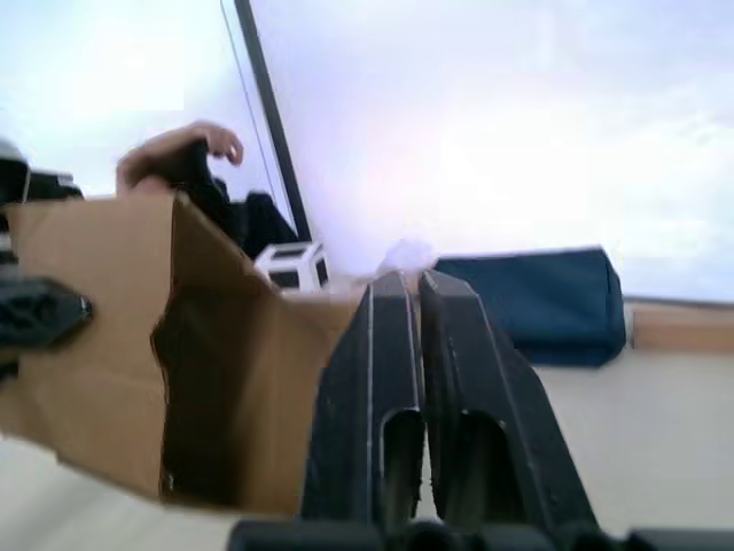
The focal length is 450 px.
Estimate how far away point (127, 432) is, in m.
0.155
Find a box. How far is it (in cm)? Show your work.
Pixel: (131, 424)
Edges: (118, 484), (195, 209)
Span in the image = √((195 - 118)² + (484 - 209)²) = 286 px
Physical span ≈ 10.0 cm
Distance from the camera = focal length · physical span / span in the image = 450 · 10.0 / 286 = 15.7 cm
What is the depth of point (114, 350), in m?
0.162
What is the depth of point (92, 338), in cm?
16.8
